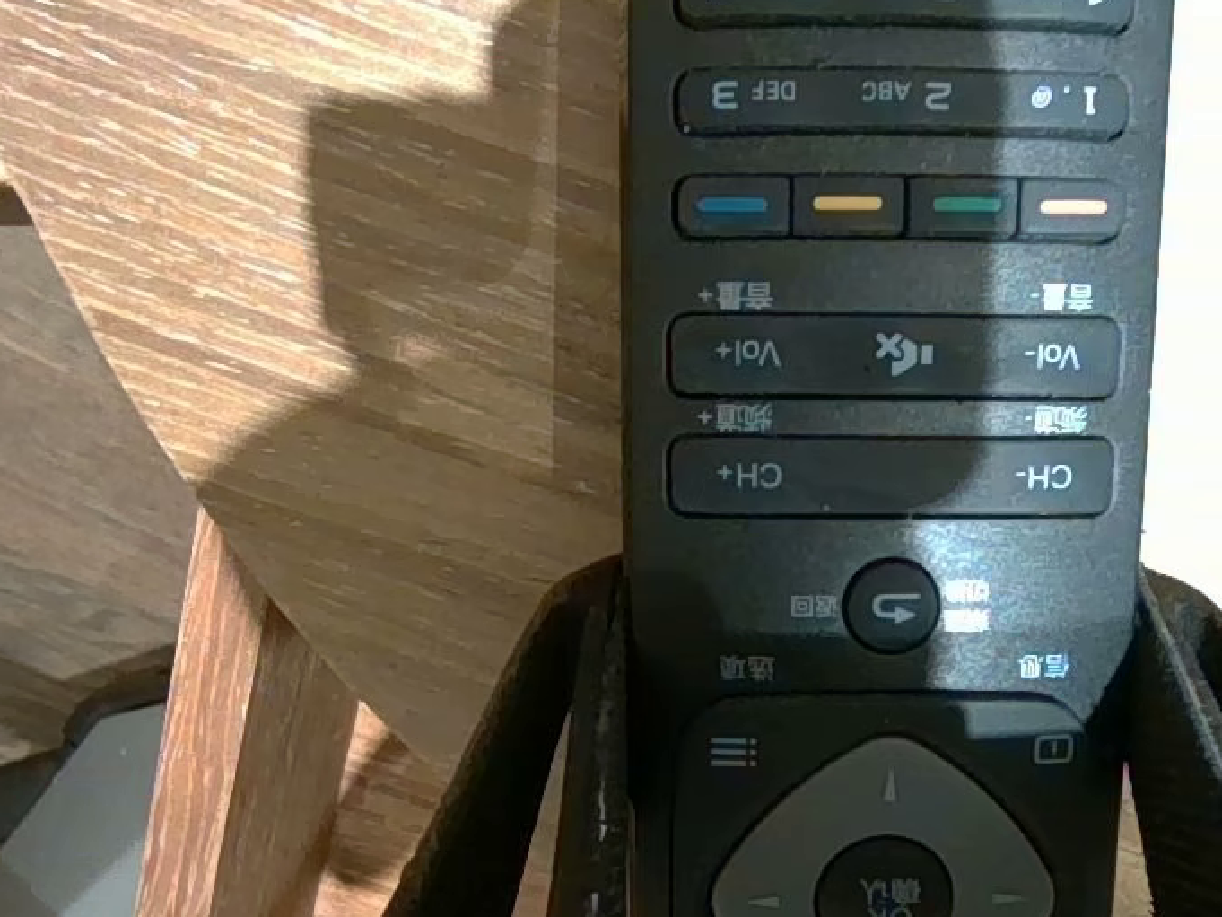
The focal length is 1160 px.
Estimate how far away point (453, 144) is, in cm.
13.7
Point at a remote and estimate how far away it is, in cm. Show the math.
Position in the image: (898, 117)
Edges: (629, 606), (1133, 609)
Size in pixels = √((1133 - 629)² + (609 - 606)²) = 504 px
True size ≈ 4.2 cm
Depth = focal length · true size / size in pixels = 1160 · 4.2 / 504 = 9.7 cm
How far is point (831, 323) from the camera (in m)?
0.09
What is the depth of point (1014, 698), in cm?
9.6
